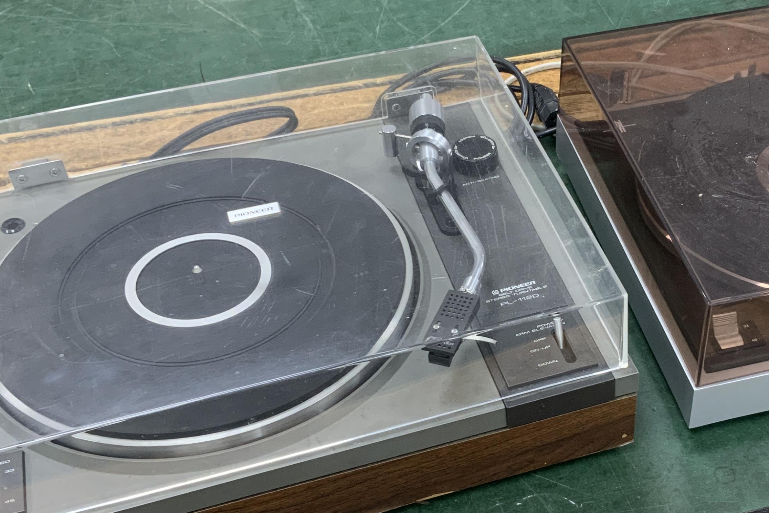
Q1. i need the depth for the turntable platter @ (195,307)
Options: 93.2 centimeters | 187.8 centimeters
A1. 93.2 centimeters

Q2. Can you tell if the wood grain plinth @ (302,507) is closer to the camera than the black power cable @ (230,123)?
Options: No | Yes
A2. Yes

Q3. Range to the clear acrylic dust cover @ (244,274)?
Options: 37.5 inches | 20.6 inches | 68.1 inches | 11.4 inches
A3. 37.5 inches

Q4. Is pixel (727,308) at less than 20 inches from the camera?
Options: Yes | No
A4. No

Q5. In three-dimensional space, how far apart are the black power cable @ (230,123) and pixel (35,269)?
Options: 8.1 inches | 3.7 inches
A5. 8.1 inches

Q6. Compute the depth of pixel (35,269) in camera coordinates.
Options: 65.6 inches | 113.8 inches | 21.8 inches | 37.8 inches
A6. 37.8 inches

